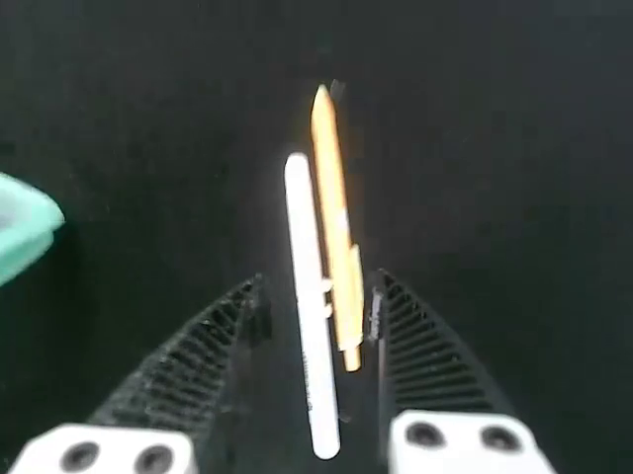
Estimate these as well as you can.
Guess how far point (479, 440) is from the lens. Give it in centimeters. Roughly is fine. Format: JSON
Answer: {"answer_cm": 8}
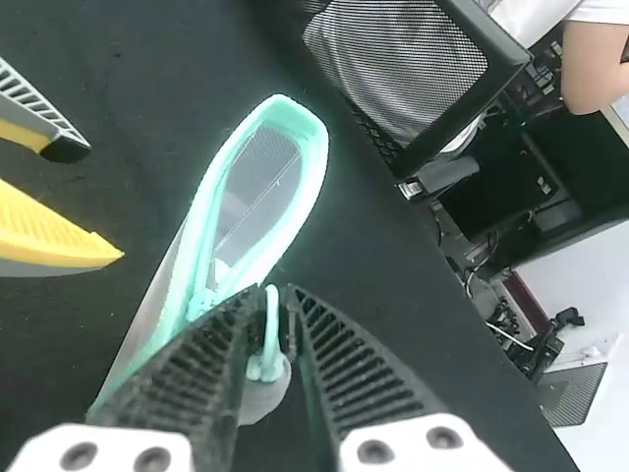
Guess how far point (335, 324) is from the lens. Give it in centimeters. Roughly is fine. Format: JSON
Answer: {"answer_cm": 11}
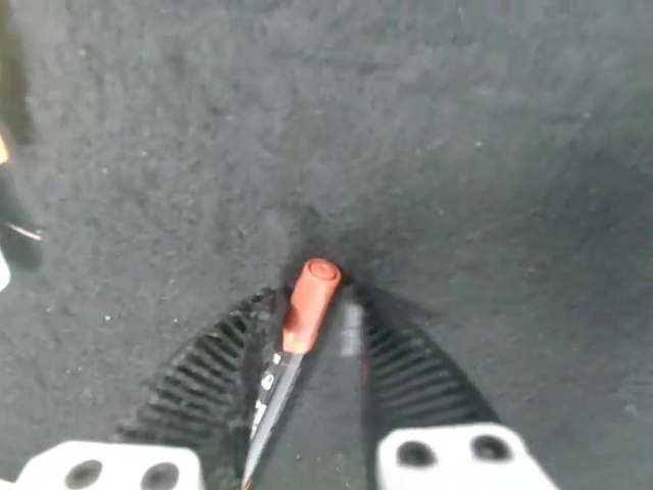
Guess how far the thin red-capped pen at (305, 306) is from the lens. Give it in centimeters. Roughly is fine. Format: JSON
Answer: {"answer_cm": 11}
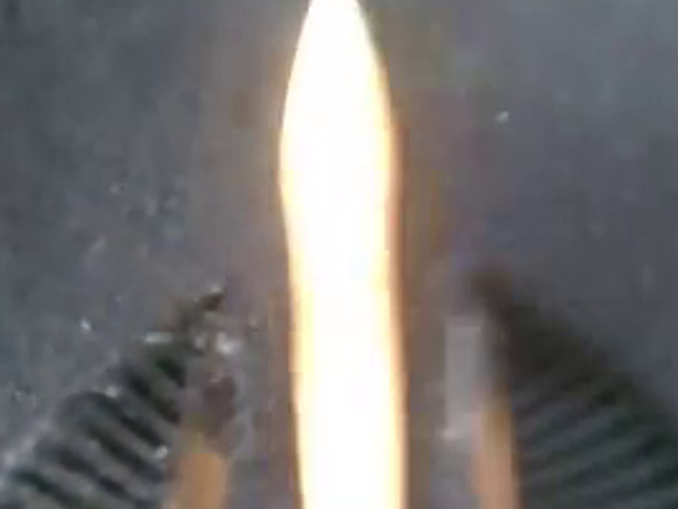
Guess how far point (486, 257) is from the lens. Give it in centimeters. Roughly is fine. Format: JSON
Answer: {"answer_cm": 13}
